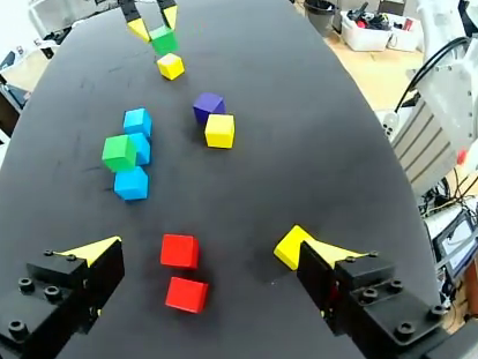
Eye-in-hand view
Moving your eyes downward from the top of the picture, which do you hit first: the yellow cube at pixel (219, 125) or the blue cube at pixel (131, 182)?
the yellow cube

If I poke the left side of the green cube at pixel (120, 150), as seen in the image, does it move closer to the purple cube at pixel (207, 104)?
yes

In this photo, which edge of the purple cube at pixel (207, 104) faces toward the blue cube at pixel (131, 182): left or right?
left

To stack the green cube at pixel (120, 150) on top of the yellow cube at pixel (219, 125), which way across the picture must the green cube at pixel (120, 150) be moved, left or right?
right

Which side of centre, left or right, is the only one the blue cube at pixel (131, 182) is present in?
left

